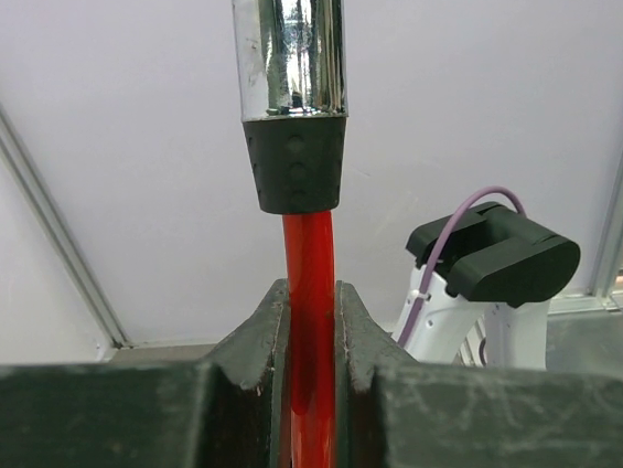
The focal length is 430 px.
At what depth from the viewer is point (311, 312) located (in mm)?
113

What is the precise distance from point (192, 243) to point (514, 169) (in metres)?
0.597

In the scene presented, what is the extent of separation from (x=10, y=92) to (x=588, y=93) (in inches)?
35.70

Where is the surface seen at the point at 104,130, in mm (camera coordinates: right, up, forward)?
(-346, 172, 723)

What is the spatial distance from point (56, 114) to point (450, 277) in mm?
681

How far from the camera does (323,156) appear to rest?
9.6 centimetres

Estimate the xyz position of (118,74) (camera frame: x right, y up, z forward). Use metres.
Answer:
(-0.299, 0.247, 0.673)

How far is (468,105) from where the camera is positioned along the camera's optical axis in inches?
26.51

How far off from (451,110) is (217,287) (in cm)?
55.5

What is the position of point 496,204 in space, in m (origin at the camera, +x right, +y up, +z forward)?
(0.179, 0.028, 0.416)

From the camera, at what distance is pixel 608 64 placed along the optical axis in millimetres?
631

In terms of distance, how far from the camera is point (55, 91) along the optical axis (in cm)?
69.2

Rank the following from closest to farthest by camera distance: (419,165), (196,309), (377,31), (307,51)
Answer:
(307,51) → (377,31) → (419,165) → (196,309)

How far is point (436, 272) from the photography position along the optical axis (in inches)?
15.23

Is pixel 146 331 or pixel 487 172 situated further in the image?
pixel 146 331

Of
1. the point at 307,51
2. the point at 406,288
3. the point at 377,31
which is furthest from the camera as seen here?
the point at 406,288

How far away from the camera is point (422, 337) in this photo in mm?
383

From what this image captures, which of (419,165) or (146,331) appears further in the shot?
(146,331)

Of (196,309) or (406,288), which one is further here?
(196,309)

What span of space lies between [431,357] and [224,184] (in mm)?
500

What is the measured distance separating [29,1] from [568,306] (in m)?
1.043

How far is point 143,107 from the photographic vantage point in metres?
0.699

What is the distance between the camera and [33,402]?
0.033m
